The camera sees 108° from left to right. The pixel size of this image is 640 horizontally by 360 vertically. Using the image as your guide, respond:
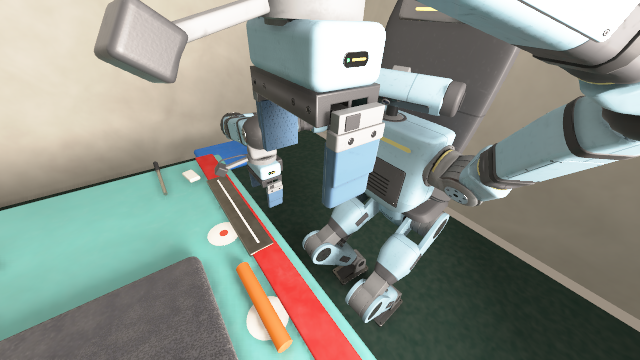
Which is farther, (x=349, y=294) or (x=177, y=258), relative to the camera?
(x=349, y=294)

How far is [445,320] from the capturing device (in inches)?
54.27

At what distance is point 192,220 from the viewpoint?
2.929ft

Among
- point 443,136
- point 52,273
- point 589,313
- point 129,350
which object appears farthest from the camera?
point 589,313

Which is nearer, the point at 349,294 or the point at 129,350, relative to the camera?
the point at 129,350

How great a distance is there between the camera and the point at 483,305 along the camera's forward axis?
1.46 meters

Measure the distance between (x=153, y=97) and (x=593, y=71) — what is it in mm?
2815

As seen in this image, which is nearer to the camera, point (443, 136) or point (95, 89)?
point (443, 136)

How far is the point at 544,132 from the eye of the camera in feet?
1.18

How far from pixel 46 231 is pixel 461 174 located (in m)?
1.34

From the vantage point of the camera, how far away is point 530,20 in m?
0.14

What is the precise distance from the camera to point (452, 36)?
2.212 ft

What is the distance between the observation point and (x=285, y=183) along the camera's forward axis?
2408 millimetres

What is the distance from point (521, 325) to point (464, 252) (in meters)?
0.52

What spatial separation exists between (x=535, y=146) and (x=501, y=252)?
6.158 ft

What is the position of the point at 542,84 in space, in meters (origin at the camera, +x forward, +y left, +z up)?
(1.435, -1.365, 0.586)

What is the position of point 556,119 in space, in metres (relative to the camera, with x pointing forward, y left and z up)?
(0.344, -0.347, 0.089)

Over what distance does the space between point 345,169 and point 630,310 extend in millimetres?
2435

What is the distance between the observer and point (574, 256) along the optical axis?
5.177 ft

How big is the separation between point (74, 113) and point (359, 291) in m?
2.64

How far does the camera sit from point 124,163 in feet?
7.71

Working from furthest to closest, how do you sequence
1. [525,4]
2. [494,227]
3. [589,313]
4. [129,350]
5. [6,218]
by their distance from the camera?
[494,227] → [589,313] → [6,218] → [129,350] → [525,4]

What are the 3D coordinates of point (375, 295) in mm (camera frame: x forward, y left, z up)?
(967, -229, -477)
